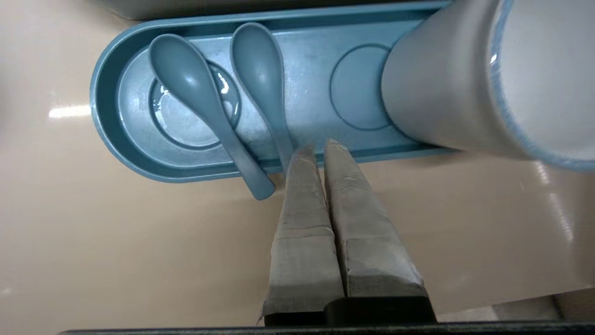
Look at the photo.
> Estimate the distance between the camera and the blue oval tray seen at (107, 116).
22.9cm.
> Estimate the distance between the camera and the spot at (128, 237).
29.3cm.
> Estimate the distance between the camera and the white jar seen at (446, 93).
15.9cm.
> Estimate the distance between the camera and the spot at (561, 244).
33.2cm.
